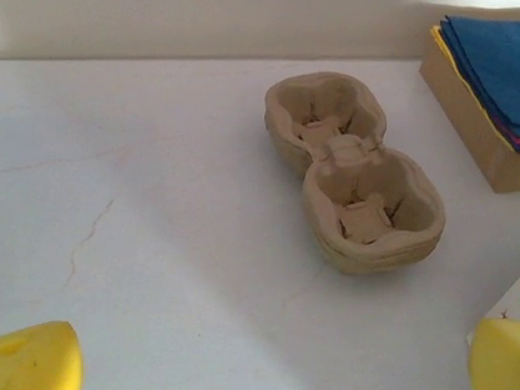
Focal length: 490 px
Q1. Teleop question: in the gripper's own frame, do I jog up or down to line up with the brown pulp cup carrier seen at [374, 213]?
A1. Down.

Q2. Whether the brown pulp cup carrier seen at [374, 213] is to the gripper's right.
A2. Yep.

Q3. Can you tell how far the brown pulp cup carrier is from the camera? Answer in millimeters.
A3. 434 millimetres.

